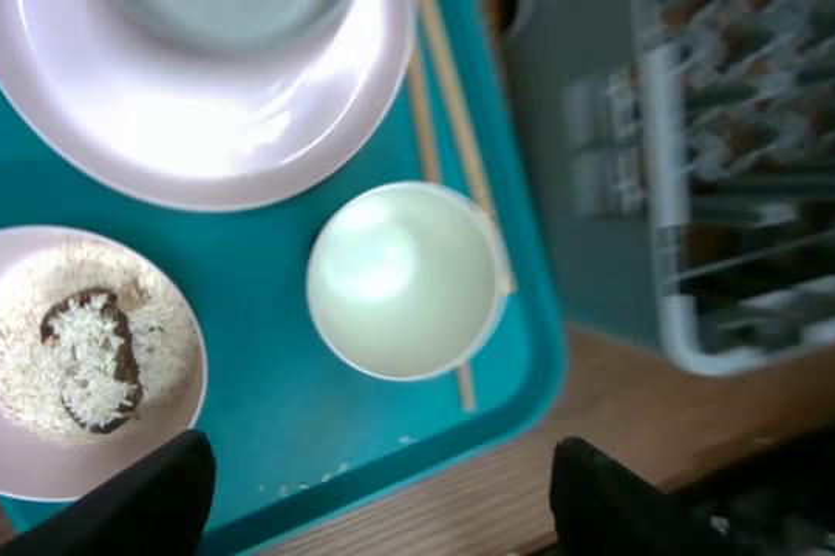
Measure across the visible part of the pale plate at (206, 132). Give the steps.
Real size ≈ 16.8 cm
Edges: (14, 105), (388, 105)
Size in the image = 388 - 14 = 374 px
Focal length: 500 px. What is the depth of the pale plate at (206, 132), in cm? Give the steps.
Distance = focal length · real size / size in the image = 500 · 16.8 / 374 = 22.5 cm
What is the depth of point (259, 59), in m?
0.24
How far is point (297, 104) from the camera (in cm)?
25.1
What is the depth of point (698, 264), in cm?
30.5
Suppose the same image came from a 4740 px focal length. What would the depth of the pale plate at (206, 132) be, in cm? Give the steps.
Distance = focal length · real size / size in the image = 4740 · 16.8 / 374 = 212.9 cm
